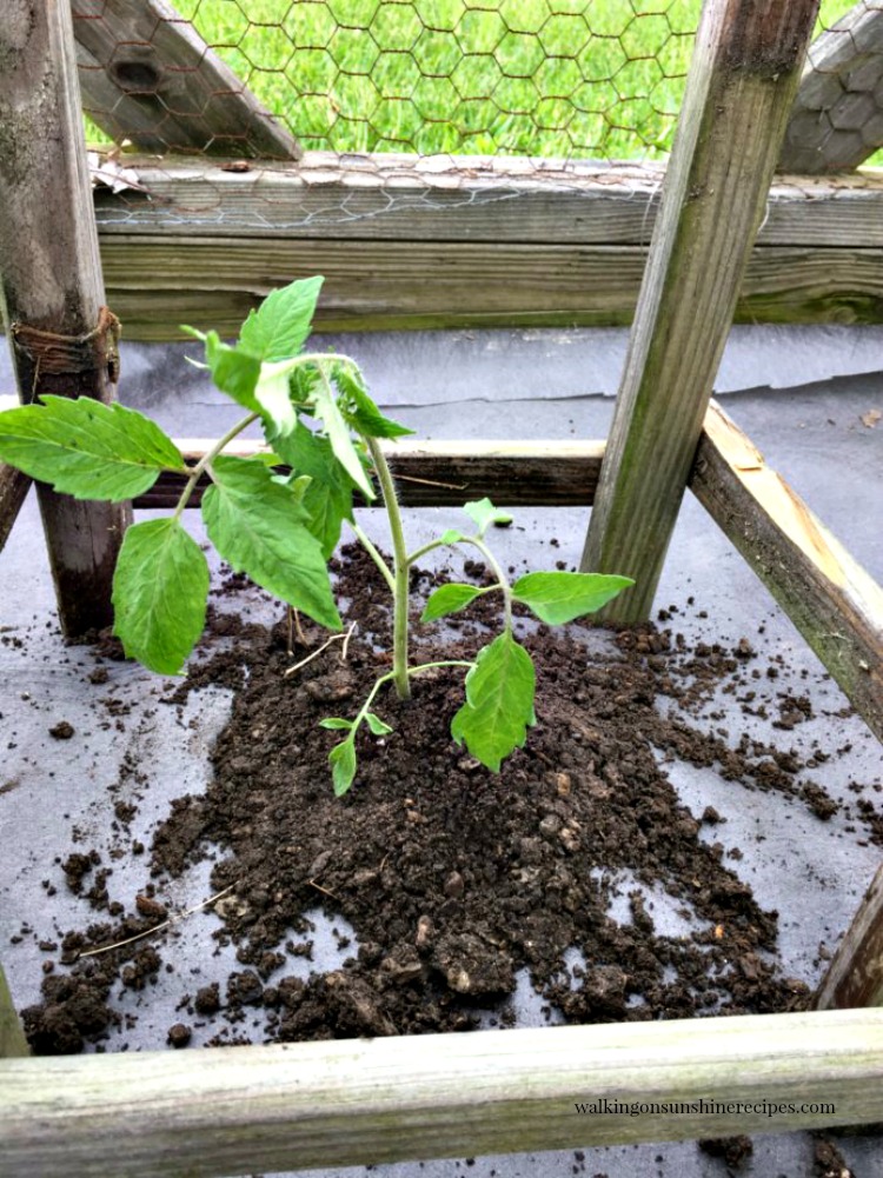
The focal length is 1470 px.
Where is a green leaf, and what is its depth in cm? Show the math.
Location: (267, 537)
Endpoints: (212, 463), (336, 630)
Span in pixels = sqrt((336 - 212)^2 + (630 - 463)^2) = 208 px
Physical span: about 8.2 cm
Distance = focal length * physical span / span in pixels = 1470 * 8.2 / 208 = 58.0 cm
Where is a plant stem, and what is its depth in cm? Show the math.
Location: (397, 571)
Endpoints: (376, 439), (406, 697)
Span in pixels = sqrt((406 - 376)^2 + (697 - 439)^2) = 260 px
Physical span: about 12.7 cm
Distance = focal length * physical span / span in pixels = 1470 * 12.7 / 260 = 71.8 cm
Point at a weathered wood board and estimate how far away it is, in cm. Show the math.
Location: (796, 560)
Endpoints: (706, 414), (881, 738)
Span in pixels = sqrt((881 - 706)^2 + (738 - 414)^2) = 368 px
Physical span: about 19.1 cm
Distance = focal length * physical span / span in pixels = 1470 * 19.1 / 368 = 76.3 cm
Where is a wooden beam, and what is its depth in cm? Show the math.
Location: (450, 473)
Endpoints: (134, 501), (598, 470)
Span in pixels = sqrt((598 - 134)^2 + (501 - 470)^2) = 465 px
Physical span: about 28.4 cm
Distance = focal length * physical span / span in pixels = 1470 * 28.4 / 465 = 89.8 cm
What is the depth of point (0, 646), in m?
0.911
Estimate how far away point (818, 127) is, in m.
1.174
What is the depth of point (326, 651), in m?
0.863
